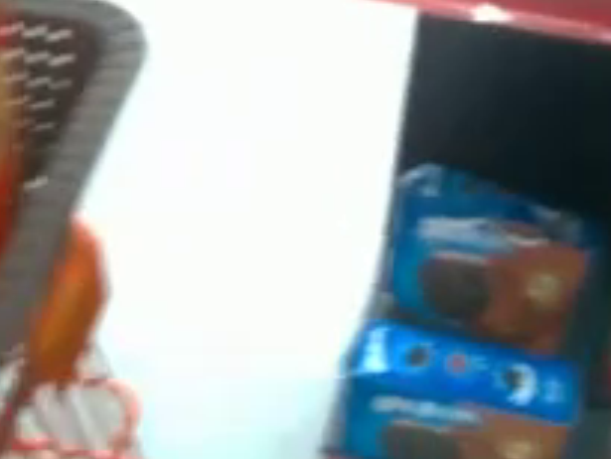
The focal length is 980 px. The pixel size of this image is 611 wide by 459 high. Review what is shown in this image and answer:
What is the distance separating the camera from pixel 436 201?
1.917ft

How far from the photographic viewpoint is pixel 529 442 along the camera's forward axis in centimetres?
51.5

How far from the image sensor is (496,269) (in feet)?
1.916

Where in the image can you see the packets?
(472, 329)

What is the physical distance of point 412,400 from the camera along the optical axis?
51.3 centimetres
